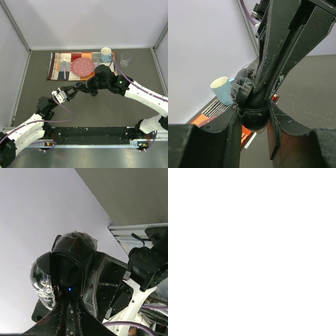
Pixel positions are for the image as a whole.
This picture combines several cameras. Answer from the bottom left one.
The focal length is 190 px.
The separation between the fingertips and the tiny blue light at (69, 288) measures 8 millimeters.
